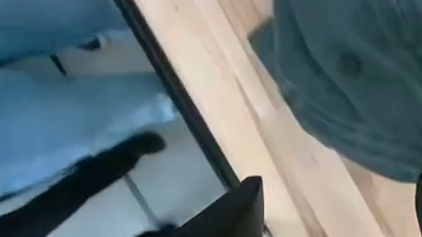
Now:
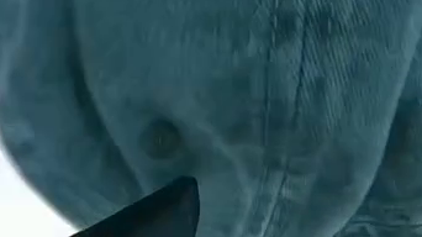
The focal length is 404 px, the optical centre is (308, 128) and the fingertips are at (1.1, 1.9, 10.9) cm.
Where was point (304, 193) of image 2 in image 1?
out of view
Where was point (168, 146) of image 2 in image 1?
[355, 68]
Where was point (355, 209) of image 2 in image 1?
out of view
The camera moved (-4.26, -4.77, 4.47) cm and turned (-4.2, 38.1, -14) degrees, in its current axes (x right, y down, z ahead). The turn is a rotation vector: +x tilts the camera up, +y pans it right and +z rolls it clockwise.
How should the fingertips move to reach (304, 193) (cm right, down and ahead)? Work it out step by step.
Same point in image 1: out of view, so can't triangulate
Depth by eye ≈ 11.4 cm
Right of the camera = (x - centre x) * depth / focal length = (304 - 308) * 11.4 / 404 = -0.1 cm
Down from the camera = (y - centre y) * depth / focal length = (193 - 128) * 11.4 / 404 = 1.8 cm
Offset = (right, down, depth) - fingertips = (-0.1, 1.8, 11.4) - (1.1, 1.9, 10.9) = (-1.2, -0.1, 0.5) cm
Would closing now pinch that exact spot? yes
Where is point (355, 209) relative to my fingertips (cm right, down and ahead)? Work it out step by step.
Same point in image 1: out of view, so can't triangulate
Depth by eye ≈ 11.7 cm
Right of the camera = (x - centre x) * depth / focal length = (355 - 308) * 11.7 / 404 = 1.4 cm
Down from the camera = (y - centre y) * depth / focal length = (209 - 128) * 11.7 / 404 = 2.3 cm
Offset = (right, down, depth) - fingertips = (1.4, 2.3, 11.7) - (1.1, 1.9, 10.9) = (0.3, 0.4, 0.8) cm
Would closing now pinch that exact spot? maybe
